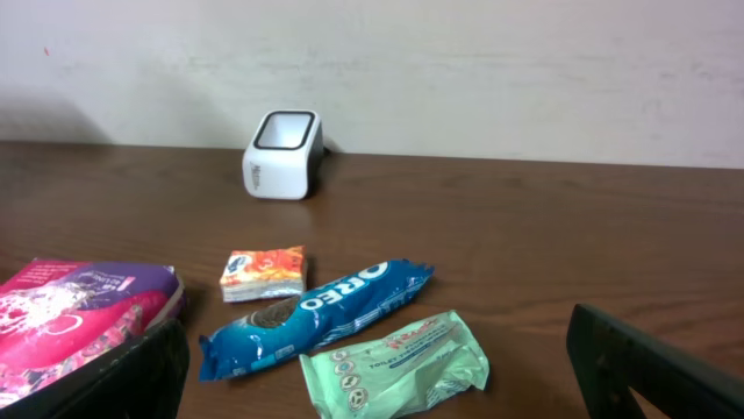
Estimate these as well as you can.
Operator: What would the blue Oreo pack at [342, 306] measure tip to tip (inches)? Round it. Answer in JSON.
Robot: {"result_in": 8}
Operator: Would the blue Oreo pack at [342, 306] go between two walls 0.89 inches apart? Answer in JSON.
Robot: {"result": false}
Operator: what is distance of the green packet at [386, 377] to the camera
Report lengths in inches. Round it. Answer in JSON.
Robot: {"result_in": 9}
